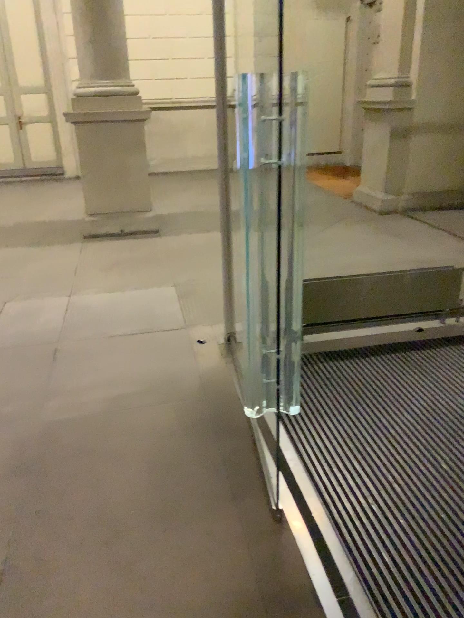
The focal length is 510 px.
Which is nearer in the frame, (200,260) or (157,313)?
(157,313)

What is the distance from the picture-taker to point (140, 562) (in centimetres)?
176

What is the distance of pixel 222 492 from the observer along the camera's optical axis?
206cm

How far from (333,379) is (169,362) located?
979 millimetres

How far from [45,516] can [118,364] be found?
121 cm

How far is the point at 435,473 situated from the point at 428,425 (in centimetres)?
35

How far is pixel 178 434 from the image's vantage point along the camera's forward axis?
243 centimetres

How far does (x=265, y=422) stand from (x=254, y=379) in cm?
51

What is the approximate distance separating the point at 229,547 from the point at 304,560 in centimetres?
26

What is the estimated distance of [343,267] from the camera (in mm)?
4621

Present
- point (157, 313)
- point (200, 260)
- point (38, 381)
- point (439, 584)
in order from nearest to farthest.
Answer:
point (439, 584) < point (38, 381) < point (157, 313) < point (200, 260)

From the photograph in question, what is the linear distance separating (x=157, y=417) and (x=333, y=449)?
87cm

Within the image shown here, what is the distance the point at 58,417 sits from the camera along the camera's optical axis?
8.47ft

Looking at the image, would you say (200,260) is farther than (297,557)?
Yes

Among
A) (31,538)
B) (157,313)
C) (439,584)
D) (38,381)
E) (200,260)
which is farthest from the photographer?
(200,260)

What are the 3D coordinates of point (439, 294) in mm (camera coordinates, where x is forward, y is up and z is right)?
(3379, 51, 1378)

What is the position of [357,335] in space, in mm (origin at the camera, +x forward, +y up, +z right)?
(3242, -211, 802)

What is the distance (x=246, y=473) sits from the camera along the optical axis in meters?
2.17

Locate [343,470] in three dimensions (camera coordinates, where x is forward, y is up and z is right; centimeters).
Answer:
(217, -72, 48)

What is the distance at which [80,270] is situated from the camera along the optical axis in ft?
15.5

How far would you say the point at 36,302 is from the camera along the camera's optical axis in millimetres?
4070

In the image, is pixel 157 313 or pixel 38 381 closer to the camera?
pixel 38 381

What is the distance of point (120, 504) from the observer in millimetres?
2018
